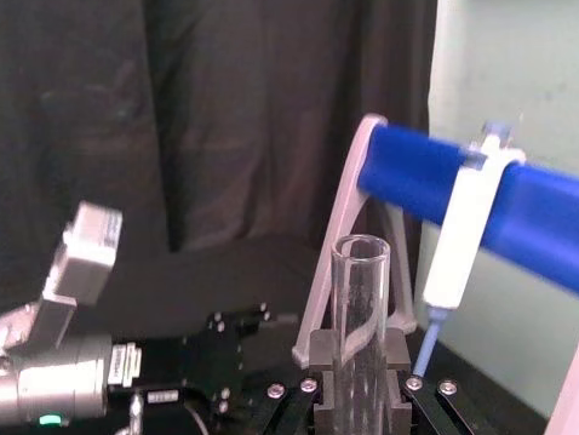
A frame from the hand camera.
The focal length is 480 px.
Q1. What's the camera's distance to the spot at <162, 330>? Give it in cm.
A1. 61.4

Q2. Measure the straight-line distance from the spot at <19, 193> to the spot at <561, 404>. Give it in cm.
A2. 68.5

Q3. does the spot at <19, 193> exceed 100 centimetres in distance from the camera
A3. no

Q4. Which has the larger distance to the camera, the spot at <251, 274> or the spot at <561, 404>?
A4. spot at <251, 274>

